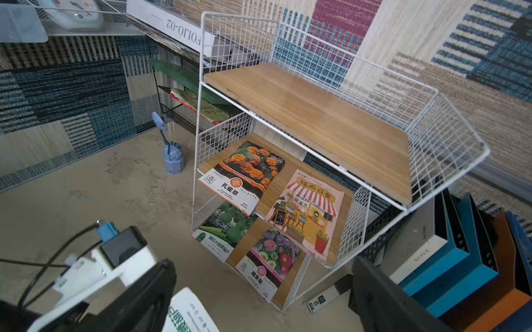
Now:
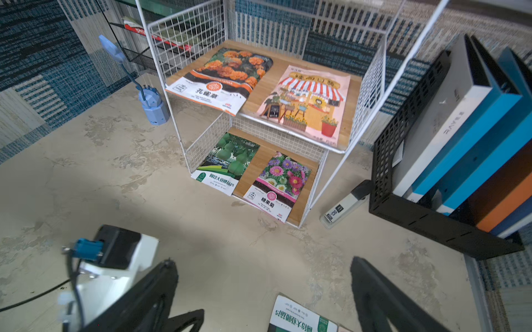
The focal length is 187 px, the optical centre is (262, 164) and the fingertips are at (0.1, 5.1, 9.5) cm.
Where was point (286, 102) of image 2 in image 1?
[290, 210]
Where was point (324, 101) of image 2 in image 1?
[321, 214]
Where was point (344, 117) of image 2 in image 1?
[335, 234]
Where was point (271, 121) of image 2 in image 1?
[277, 228]
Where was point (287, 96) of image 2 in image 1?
[292, 203]
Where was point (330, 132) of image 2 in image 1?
[322, 249]
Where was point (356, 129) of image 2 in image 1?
[342, 252]
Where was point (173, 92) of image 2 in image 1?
[203, 183]
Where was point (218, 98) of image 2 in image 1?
[238, 196]
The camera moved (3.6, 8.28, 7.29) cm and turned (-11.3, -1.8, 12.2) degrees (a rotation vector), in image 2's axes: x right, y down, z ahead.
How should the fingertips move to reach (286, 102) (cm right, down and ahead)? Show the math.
Match in image 1: (290, 210)
Lens distortion: small, but non-square pixels can throw off triangulation
Depth by eye ~ 27.9 cm
Right of the camera ~ 3.5 cm
Down from the camera ~ -8.6 cm
Offset = (right, down, depth) - fingertips = (3.5, -8.6, 27.9) - (0.1, 5.1, 9.5) = (3.4, -13.7, 18.4) cm
Between the fingers? no
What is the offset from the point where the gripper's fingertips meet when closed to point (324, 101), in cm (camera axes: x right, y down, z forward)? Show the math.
Match in image 1: (321, 214)
Lens distortion: small, but non-square pixels can throw off triangulation
Depth by eye ~ 28.9 cm
Right of the camera ~ 9.6 cm
Down from the camera ~ -9.1 cm
Offset = (right, down, depth) - fingertips = (9.6, -9.1, 28.9) - (0.1, 5.1, 9.5) = (9.5, -14.2, 19.4) cm
Between the fingers? no
